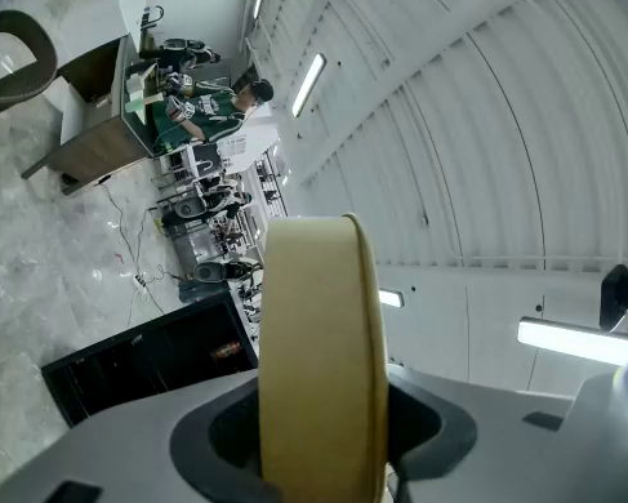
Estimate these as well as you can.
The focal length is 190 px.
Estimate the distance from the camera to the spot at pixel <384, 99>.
Roughly 167 centimetres.
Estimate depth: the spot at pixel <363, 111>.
Roughly 189 centimetres.
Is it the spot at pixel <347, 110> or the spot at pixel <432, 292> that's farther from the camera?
The spot at pixel <347, 110>.
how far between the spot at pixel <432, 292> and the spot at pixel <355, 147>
Roughly 198 centimetres.
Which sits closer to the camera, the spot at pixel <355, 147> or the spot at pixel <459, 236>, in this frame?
The spot at pixel <459, 236>.
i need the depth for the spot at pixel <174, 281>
Roughly 258 centimetres.
